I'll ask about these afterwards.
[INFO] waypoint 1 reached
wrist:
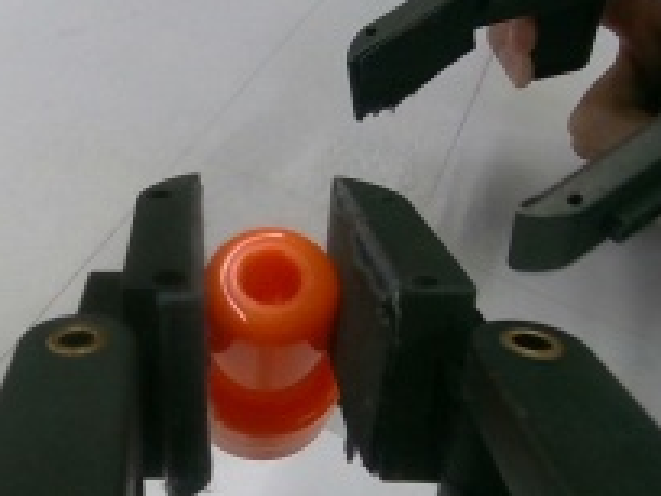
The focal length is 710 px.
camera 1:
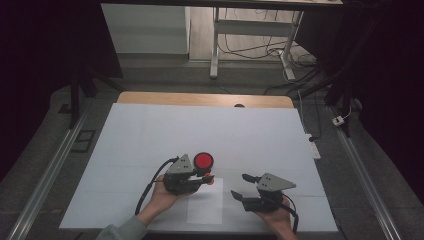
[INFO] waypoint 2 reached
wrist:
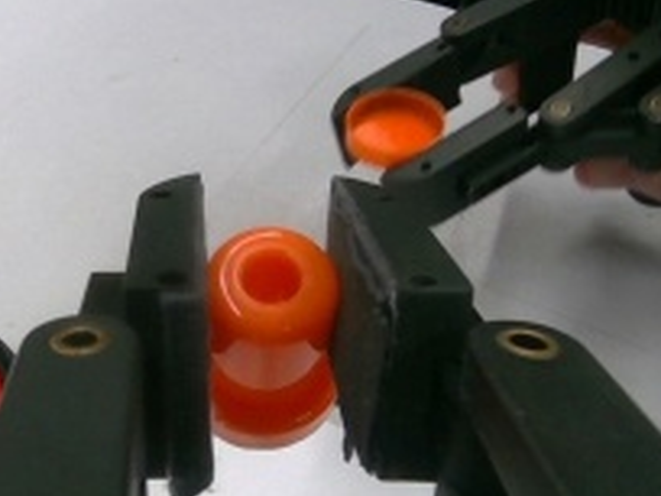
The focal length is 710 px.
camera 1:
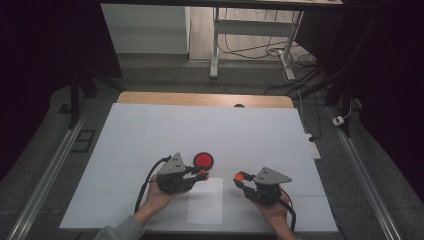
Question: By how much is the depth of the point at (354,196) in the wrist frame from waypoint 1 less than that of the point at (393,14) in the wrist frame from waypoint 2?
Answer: 34.5 centimetres

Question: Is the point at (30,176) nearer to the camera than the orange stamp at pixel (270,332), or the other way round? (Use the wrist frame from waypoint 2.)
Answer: the orange stamp at pixel (270,332)

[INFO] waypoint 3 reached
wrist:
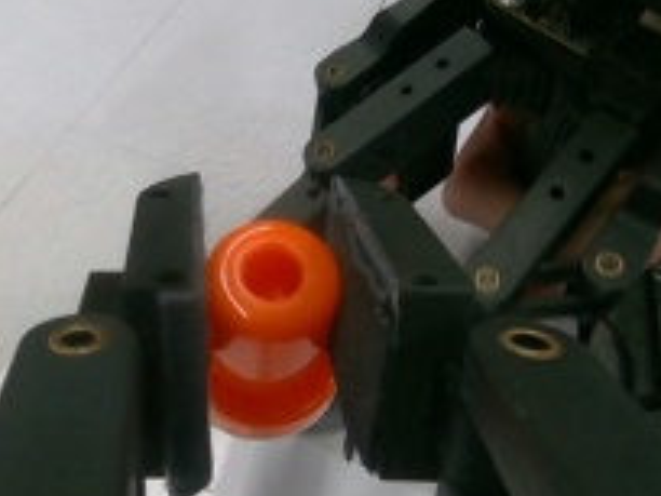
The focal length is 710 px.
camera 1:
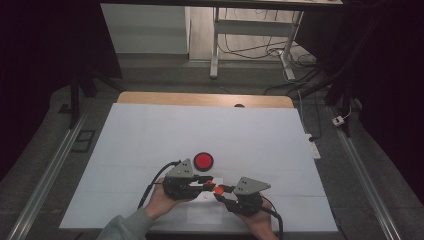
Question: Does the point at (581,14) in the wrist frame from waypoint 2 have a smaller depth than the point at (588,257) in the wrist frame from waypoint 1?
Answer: yes

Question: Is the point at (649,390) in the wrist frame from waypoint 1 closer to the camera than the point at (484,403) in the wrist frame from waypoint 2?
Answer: no

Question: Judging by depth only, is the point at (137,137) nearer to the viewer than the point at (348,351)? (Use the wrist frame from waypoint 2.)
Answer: no

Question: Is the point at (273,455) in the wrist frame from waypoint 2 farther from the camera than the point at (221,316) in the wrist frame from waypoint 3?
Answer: yes

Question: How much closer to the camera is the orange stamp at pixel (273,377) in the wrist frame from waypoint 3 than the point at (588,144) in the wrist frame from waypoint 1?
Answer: 15.8 centimetres

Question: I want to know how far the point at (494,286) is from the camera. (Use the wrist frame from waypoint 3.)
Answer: 14.4 centimetres

